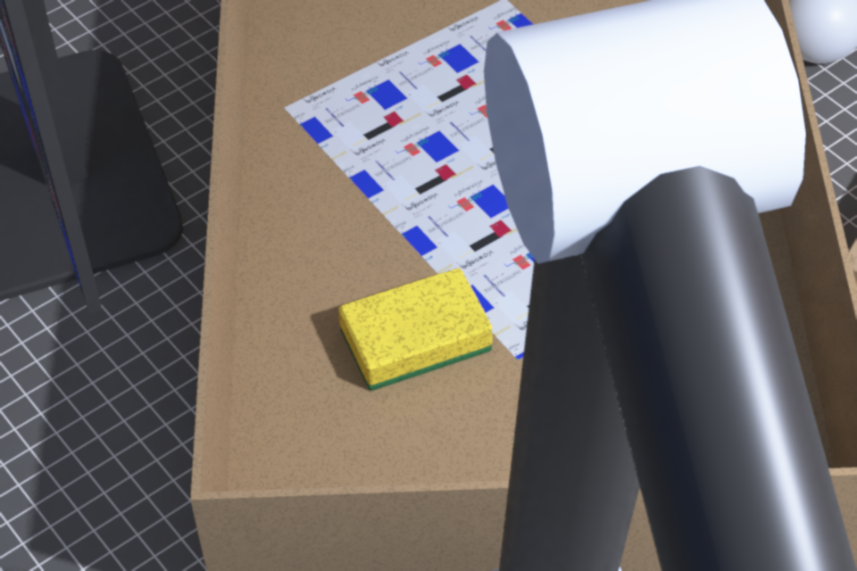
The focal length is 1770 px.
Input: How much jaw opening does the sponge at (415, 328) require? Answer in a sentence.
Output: It measures about 6 cm.
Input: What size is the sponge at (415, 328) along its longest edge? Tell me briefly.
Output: Roughly 9 cm.
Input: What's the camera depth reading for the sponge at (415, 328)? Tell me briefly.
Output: Roughly 118 cm.
